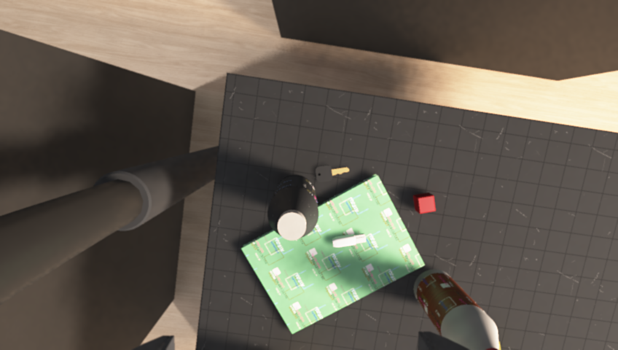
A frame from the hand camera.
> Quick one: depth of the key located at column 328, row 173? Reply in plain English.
553 millimetres, roughly.
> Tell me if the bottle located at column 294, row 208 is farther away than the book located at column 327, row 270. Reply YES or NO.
NO
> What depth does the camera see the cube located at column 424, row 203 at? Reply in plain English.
540 millimetres or so.
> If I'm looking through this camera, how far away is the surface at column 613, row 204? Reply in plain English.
About 571 millimetres.
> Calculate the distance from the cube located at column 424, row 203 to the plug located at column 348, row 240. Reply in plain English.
Looks like 125 millimetres.
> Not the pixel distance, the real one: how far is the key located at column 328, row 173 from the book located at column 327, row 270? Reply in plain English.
150 millimetres or so.
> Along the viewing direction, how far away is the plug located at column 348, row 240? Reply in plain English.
Its depth is about 542 millimetres.
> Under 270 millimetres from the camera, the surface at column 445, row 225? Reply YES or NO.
NO
